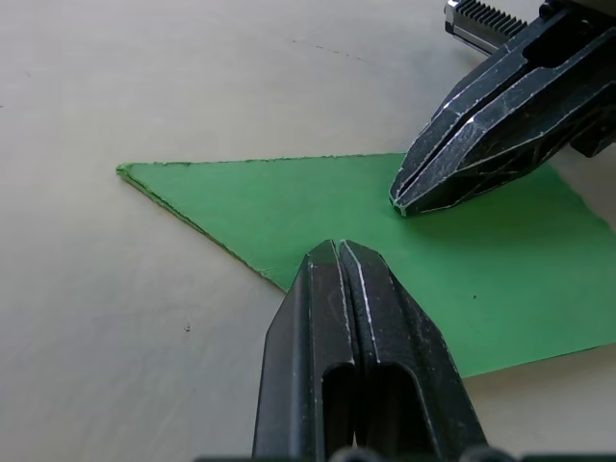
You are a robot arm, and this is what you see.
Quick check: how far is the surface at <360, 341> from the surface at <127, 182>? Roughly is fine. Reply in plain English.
My estimate is 8 cm.
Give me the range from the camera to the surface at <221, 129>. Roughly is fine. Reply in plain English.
The depth is 12 cm.
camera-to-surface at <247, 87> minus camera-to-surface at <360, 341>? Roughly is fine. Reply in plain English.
About 7 cm further away.
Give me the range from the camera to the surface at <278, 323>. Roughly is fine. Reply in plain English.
It's about 7 cm away.
